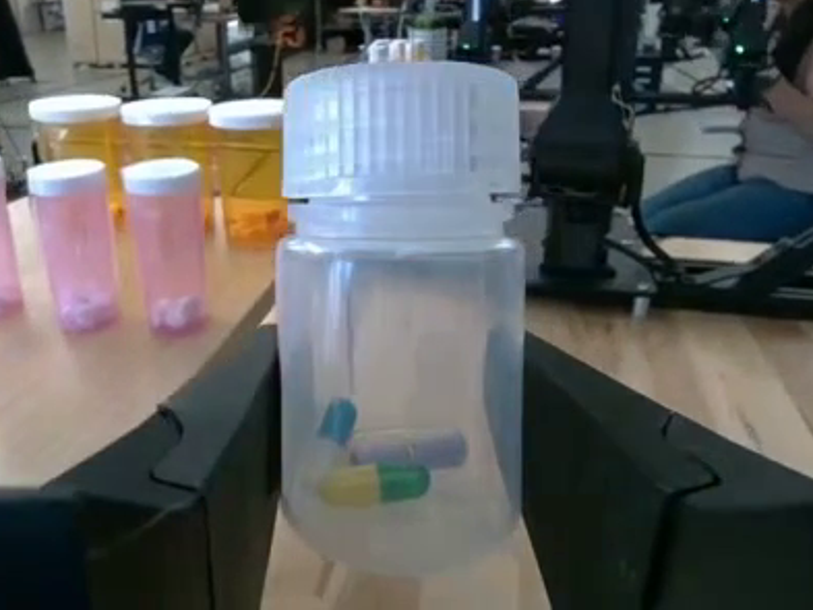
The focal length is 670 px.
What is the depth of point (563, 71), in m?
0.564
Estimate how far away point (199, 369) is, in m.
0.228
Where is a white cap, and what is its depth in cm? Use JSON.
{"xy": [400, 131], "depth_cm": 8.8}
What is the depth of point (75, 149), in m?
0.338
